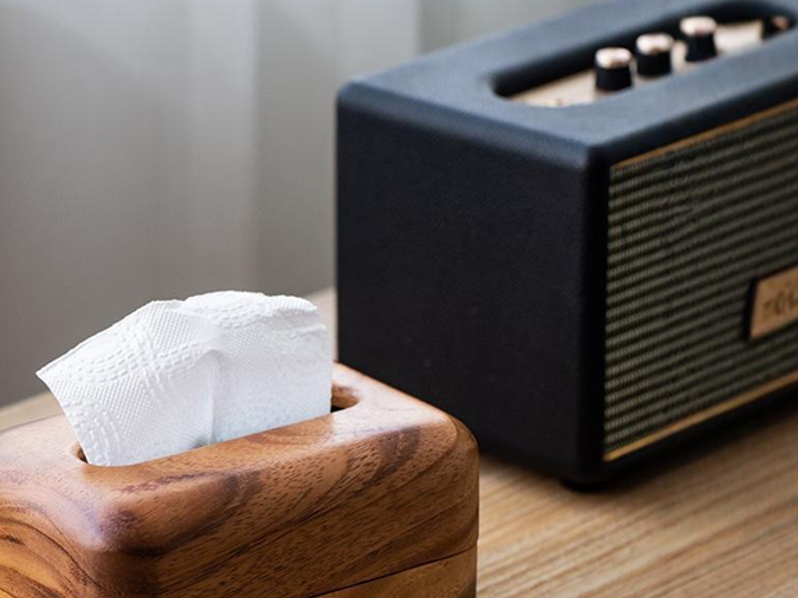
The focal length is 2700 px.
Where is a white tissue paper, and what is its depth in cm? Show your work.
Pixel: (194, 375)
Endpoints: (61, 403), (330, 344)
Size in pixels = sqrt((330 - 61)^2 + (403 - 344)^2) = 275 px
Actual size ≈ 10.2 cm
Distance from the camera = focal length * actual size / size in pixels = 2700 * 10.2 / 275 = 100.1 cm
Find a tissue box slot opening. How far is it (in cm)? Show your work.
Pixel: (337, 404)
Endpoints: (79, 459), (357, 398)
Size in pixels = sqrt((357 - 79)^2 + (459 - 398)^2) = 285 px
Actual size ≈ 11.0 cm
Distance from the camera = focal length * actual size / size in pixels = 2700 * 11.0 / 285 = 104.2 cm
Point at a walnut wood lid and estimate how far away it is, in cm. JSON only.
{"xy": [219, 515], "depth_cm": 96.1}
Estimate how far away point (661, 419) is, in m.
1.18
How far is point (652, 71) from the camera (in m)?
1.21
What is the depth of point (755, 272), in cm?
119.2
